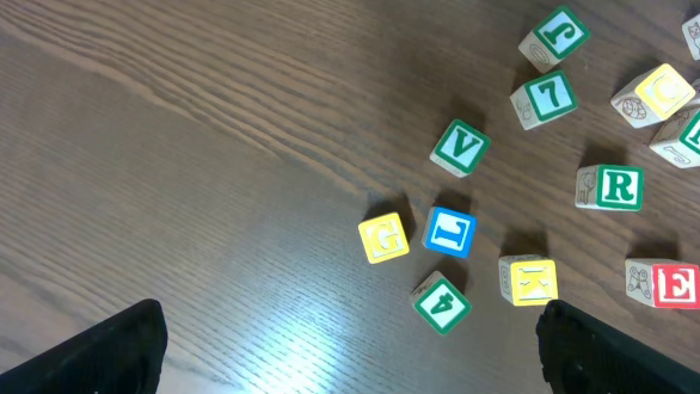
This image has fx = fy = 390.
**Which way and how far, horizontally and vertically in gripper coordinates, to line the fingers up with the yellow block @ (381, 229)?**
right by 0.024 meters and down by 0.077 meters

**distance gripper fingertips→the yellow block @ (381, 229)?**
0.182 meters

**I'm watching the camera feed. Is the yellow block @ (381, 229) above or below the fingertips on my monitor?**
above

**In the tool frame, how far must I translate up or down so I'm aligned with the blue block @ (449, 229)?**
down by 0.074 meters

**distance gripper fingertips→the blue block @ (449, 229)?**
0.190 meters

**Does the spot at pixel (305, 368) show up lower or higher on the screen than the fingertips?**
lower

